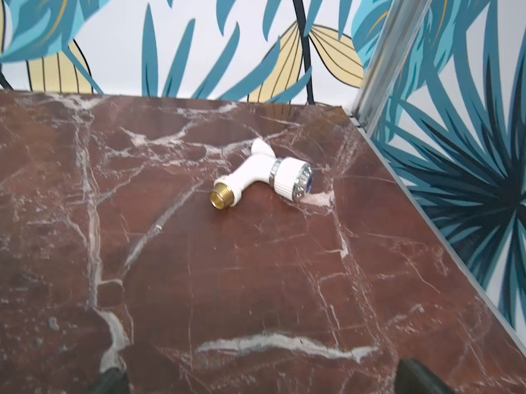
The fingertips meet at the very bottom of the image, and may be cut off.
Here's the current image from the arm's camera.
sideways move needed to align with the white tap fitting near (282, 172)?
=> Right by 0.8 inches
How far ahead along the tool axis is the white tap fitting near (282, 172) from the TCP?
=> Approximately 8.0 inches
